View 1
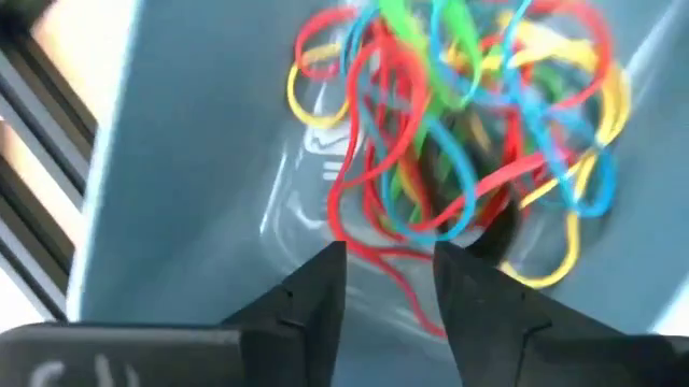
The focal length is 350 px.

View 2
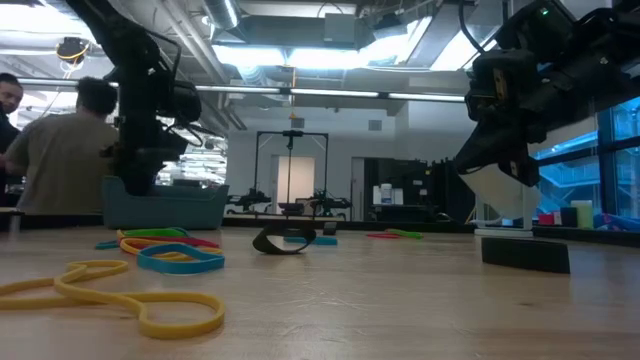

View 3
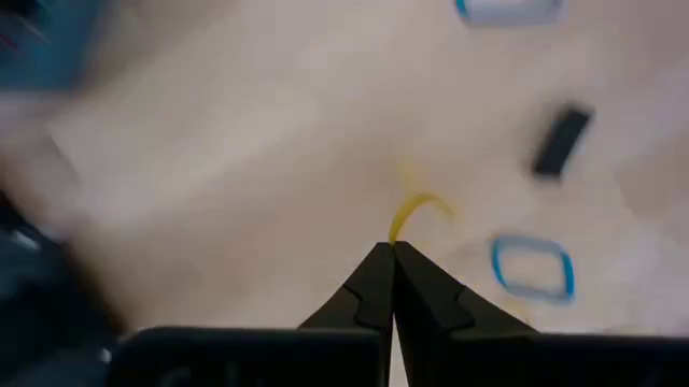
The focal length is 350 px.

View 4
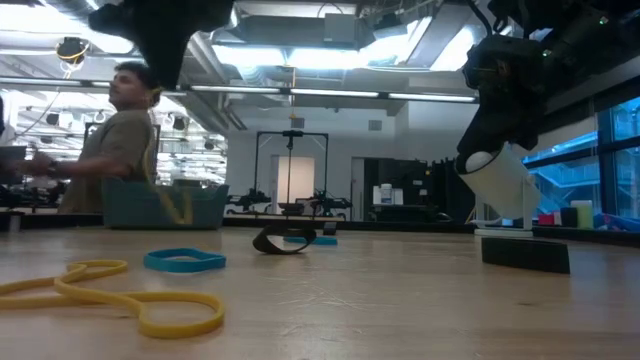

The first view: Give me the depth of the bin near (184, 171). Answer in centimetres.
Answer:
That's 9.7 centimetres.
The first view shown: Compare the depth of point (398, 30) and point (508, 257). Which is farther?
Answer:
I'd go with point (508, 257).
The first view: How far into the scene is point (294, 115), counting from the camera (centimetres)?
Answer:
The camera is 13.5 centimetres from point (294, 115).
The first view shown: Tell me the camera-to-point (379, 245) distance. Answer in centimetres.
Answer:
It's 14.6 centimetres away.
